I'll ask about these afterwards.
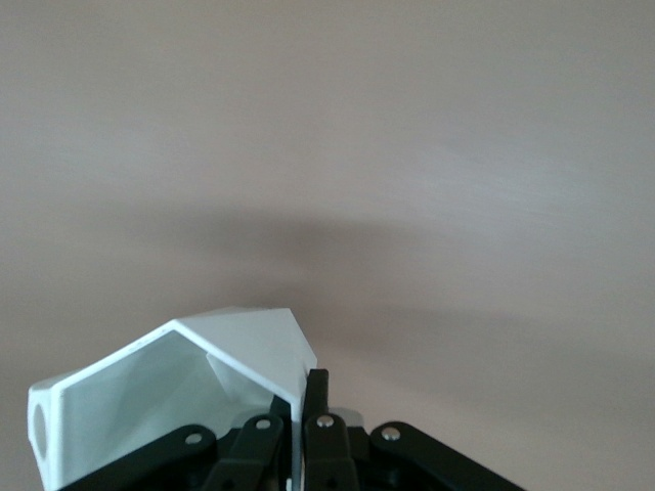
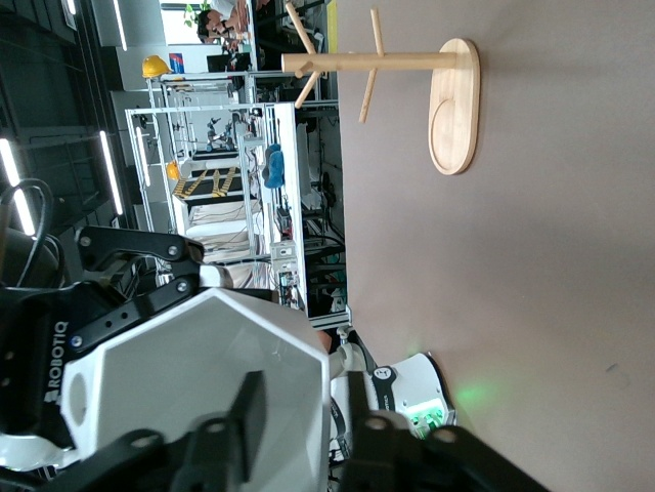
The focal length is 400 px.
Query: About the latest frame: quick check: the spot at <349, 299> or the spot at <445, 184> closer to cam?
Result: the spot at <445, 184>
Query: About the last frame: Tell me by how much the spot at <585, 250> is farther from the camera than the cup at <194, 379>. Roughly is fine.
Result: approx. 312 mm
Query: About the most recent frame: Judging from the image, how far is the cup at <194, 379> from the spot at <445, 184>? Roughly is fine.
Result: approx. 703 mm
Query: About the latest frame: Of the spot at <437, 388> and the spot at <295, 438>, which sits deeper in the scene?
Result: the spot at <437, 388>
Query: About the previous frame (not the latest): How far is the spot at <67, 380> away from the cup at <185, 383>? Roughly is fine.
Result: approx. 47 mm
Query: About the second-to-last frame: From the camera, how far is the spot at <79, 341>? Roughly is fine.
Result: approx. 363 mm
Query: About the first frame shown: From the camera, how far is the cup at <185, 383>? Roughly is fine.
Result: approx. 174 mm
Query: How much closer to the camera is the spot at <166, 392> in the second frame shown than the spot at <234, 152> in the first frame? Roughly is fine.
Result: 147 mm
